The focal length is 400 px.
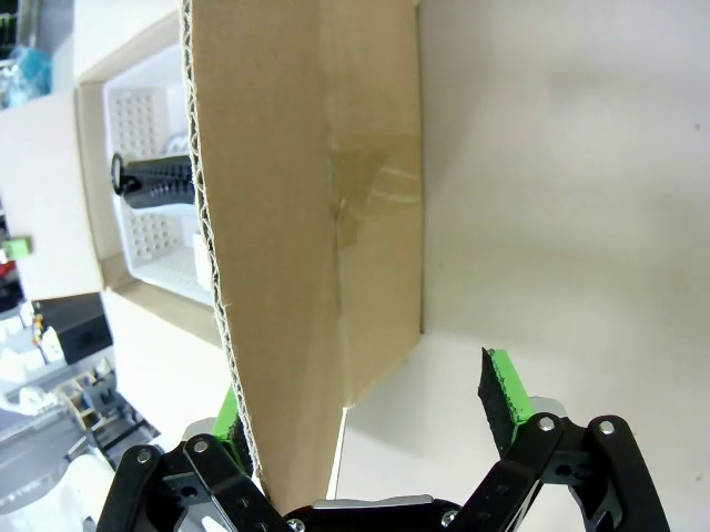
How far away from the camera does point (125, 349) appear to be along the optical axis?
41.8cm

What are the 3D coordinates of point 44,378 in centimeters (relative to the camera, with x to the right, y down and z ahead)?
(-187.1, 65.1, 188.5)

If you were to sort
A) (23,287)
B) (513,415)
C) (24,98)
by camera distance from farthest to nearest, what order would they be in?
(24,98) → (23,287) → (513,415)

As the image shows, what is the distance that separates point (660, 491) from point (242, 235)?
0.345 metres

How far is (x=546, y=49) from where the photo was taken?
194 millimetres

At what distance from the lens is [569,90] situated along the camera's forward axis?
0.196m

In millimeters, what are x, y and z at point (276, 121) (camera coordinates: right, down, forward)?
(-26, -49, 126)

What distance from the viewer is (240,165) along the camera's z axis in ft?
0.367

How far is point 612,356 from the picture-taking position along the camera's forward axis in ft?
0.736

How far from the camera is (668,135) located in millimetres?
169

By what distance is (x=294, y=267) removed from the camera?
5.74 inches

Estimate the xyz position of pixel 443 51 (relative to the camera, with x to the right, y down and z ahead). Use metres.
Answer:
(0.057, -0.142, 0.231)

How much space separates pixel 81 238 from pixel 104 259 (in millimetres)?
38

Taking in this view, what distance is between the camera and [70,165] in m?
0.359

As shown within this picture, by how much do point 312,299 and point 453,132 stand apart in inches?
6.11

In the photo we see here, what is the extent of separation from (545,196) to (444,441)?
0.736ft

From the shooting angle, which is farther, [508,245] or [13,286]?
[13,286]

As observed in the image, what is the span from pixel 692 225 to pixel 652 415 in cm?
13.2

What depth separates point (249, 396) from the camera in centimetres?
11.9

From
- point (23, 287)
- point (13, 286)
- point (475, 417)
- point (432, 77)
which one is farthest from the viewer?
point (13, 286)

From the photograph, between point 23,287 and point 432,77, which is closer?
point 432,77

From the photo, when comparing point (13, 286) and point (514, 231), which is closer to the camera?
point (514, 231)

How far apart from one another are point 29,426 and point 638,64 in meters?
4.609
